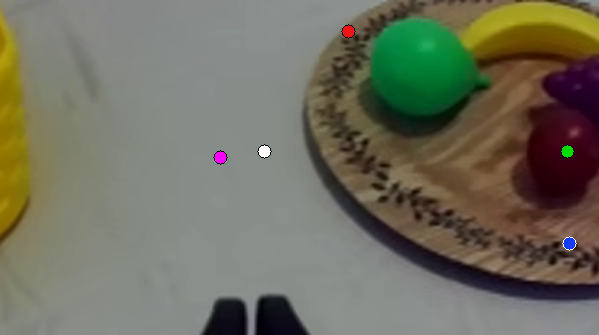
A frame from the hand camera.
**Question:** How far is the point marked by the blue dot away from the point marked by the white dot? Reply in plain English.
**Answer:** Best guess: 211 mm.

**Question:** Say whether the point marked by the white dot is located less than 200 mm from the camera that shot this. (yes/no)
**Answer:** No

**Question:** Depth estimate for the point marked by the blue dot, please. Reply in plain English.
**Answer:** It's roughly 338 mm from the lens.

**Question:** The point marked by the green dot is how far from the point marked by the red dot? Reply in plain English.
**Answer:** Looks like 221 mm.

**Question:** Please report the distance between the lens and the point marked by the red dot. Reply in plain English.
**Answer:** 507 mm.

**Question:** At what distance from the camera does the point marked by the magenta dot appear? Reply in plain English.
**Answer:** The depth is 432 mm.

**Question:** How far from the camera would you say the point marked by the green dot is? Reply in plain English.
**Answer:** 349 mm, roughly.

